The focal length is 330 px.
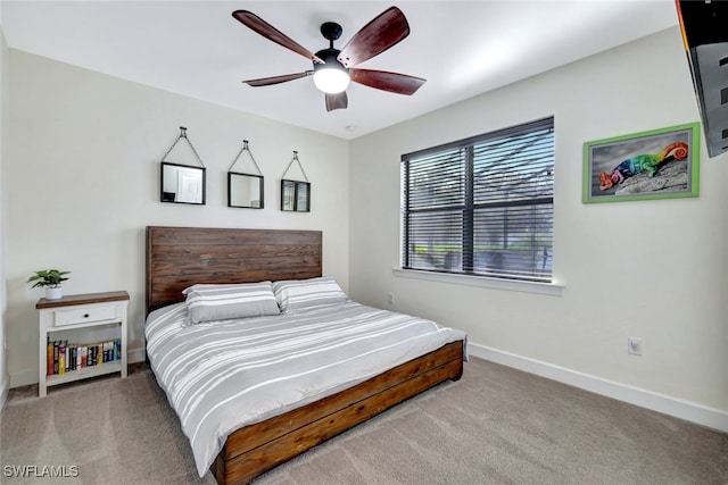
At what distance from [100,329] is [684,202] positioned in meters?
4.65

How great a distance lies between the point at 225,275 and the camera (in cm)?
347

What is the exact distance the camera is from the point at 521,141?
3018 millimetres

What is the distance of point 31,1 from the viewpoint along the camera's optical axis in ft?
6.56

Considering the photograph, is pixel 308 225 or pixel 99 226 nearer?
pixel 99 226

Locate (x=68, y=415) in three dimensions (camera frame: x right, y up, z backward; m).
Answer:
(-1.95, -1.14, -2.15)

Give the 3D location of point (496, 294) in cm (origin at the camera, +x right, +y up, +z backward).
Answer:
(128, -50, -313)

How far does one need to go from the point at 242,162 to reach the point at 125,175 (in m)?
1.12

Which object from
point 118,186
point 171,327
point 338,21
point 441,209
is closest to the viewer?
point 338,21

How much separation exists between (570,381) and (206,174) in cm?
392

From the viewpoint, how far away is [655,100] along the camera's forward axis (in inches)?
89.7

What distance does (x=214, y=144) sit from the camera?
349 centimetres

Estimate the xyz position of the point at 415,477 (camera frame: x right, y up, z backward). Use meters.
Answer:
(0.26, -1.18, -1.64)

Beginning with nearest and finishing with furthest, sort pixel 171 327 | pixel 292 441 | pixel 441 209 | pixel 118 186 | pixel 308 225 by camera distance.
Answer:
pixel 292 441 → pixel 171 327 → pixel 118 186 → pixel 441 209 → pixel 308 225

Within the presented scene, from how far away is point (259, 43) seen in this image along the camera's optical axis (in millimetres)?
2375

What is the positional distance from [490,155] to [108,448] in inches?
144

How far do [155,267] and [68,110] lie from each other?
1.48 metres

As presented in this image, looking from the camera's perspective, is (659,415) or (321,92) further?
(321,92)

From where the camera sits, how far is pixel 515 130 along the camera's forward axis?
3020 millimetres

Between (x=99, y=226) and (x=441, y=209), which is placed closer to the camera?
(x=99, y=226)

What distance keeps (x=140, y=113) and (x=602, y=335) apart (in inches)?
174

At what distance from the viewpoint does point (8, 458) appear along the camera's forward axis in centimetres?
172

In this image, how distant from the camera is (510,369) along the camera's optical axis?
2.98 meters
